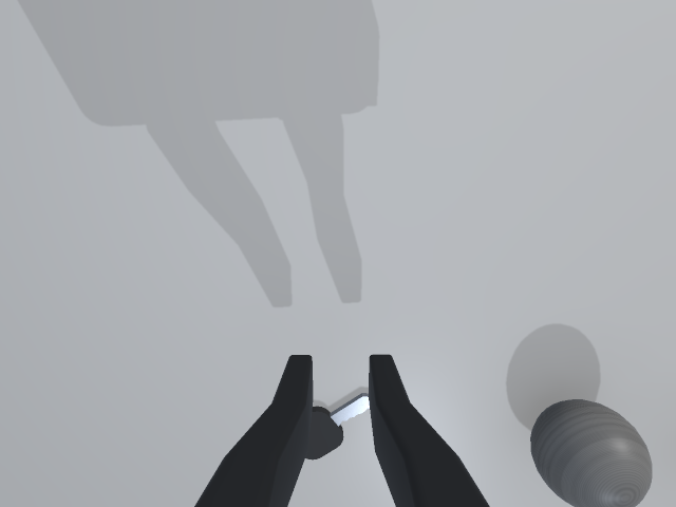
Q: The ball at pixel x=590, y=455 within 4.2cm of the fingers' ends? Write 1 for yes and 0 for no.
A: 0
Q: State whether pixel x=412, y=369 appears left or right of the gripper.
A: right
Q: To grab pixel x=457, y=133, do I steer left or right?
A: right
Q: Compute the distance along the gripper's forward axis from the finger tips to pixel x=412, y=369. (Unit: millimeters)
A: 30
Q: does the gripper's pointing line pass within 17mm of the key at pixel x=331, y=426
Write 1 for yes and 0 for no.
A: 0
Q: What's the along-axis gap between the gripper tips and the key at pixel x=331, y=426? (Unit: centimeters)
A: 2.5
